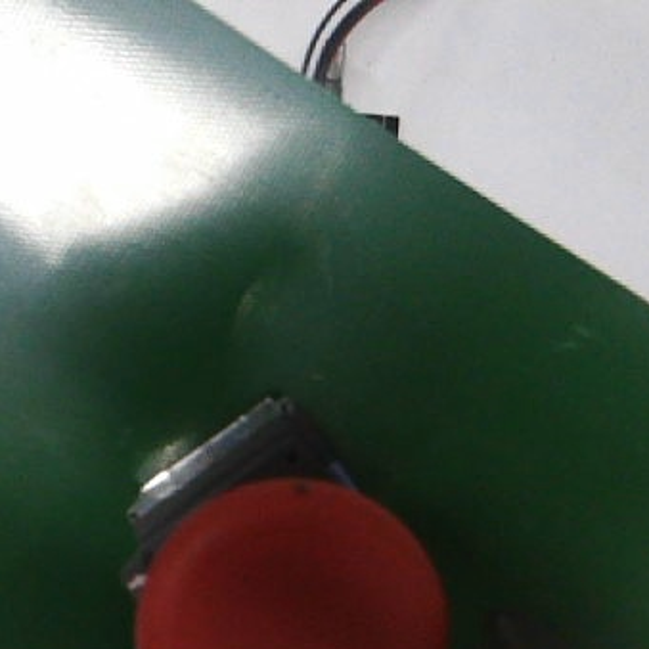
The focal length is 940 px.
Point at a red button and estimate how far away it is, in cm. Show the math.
Position in the image: (291, 617)
Endpoints: (136, 632), (447, 632)
Apparent size = 447 - 136 = 311 px
True size ≈ 4.4 cm
Depth = focal length × true size / apparent size = 940 × 4.4 / 311 = 13.3 cm
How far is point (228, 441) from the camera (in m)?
0.181
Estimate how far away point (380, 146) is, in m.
0.175
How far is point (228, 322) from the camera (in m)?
0.179
